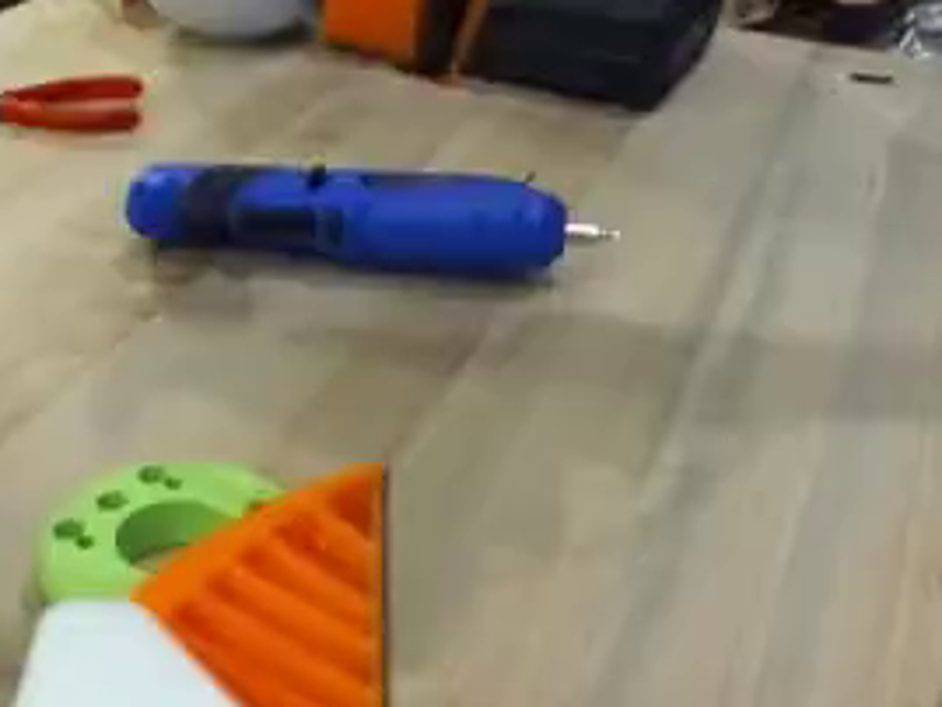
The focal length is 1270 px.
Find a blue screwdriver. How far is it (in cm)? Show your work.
Position in the image: (407, 222)
Opposite edges: (127, 206), (613, 235)
Apparent span = √((613 − 127)² + (235 − 206)²) = 487 px
Real span ≈ 23.7 cm
Depth = focal length × real span ÷ apparent span = 1270 × 23.7 ÷ 487 = 61.8 cm
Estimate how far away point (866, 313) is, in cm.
58.9
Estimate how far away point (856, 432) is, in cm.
51.0
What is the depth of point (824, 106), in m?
0.80
